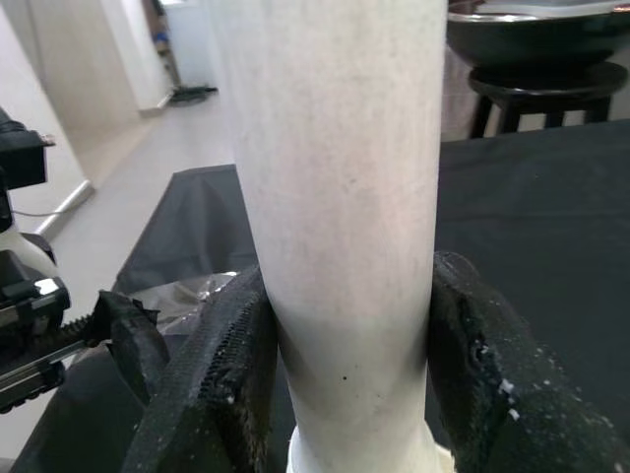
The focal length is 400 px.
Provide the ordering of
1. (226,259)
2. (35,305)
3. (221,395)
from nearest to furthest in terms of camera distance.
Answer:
(221,395) < (35,305) < (226,259)

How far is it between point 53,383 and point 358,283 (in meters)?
0.197

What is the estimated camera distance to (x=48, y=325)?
7.10 inches

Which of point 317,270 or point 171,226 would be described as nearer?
point 317,270

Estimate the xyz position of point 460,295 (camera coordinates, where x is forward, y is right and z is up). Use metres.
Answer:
(0.072, 0.026, -0.012)

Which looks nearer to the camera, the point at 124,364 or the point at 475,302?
the point at 475,302

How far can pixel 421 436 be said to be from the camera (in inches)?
3.65

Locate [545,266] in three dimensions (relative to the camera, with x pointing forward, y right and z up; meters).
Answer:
(0.300, 0.175, -0.027)

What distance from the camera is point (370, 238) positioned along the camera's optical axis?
0.061 meters

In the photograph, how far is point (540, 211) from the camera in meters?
0.362

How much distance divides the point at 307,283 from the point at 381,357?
0.021 metres

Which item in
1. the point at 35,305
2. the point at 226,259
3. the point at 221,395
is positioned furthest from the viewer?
the point at 226,259

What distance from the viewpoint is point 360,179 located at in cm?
5.8

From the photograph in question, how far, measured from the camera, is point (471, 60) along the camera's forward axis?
0.835 meters

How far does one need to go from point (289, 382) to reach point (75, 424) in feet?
0.604

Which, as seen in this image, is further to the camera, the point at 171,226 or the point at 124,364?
the point at 171,226

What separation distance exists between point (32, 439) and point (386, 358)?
0.727 ft

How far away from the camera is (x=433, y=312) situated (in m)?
0.078

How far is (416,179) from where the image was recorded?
2.40 inches

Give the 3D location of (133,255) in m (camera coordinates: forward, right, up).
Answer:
(0.345, -0.159, -0.022)

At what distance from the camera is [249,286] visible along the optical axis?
7.9 cm

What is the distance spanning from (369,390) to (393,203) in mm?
39
